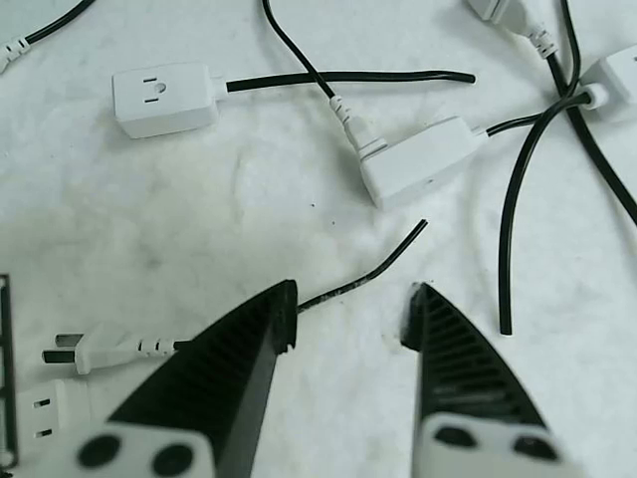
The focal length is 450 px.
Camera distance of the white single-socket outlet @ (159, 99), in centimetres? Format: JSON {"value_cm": 23}
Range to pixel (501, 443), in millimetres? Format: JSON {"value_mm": 74}
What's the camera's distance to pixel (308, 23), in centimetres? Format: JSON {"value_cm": 26}
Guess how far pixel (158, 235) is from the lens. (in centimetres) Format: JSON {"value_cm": 23}
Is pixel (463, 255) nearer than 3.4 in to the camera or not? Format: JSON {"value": false}
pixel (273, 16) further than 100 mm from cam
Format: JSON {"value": true}
